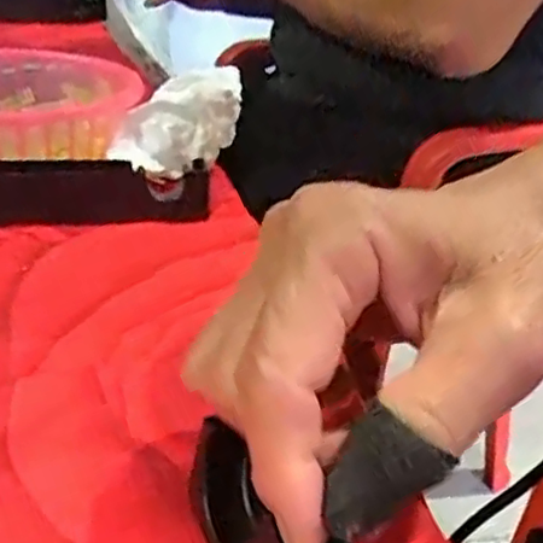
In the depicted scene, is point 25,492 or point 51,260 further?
point 51,260

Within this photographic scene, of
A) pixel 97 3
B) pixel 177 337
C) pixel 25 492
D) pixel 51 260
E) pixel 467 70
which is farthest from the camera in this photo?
pixel 97 3

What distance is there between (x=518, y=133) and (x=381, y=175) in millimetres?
137

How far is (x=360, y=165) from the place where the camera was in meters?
0.656

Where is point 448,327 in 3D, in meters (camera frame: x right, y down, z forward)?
(0.043, 0.014, 0.187)

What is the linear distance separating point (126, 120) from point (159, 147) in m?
0.026

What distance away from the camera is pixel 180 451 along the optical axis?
9.77 inches

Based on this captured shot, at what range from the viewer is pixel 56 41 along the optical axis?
85.4 cm

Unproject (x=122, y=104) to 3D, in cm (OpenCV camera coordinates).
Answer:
(-9.0, -10.1, 46.8)

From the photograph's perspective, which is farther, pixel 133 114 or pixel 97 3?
pixel 97 3

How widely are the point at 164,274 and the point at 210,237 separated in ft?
0.168

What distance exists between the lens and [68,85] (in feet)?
1.805

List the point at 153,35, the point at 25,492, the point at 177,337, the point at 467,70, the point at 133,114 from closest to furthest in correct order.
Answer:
the point at 25,492
the point at 177,337
the point at 133,114
the point at 467,70
the point at 153,35

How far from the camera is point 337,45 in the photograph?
2.147ft

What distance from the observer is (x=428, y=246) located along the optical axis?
0.189 metres

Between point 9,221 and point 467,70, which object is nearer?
point 9,221

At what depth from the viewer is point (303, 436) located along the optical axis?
0.572ft

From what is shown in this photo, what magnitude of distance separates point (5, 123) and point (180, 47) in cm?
50.7

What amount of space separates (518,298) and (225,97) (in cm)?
30.0

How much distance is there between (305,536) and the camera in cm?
17.5

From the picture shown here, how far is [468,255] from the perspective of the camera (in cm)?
19.2

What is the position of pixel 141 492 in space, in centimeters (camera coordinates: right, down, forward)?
(-4.0, 6.9, 23.2)

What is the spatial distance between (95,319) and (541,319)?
0.198 m
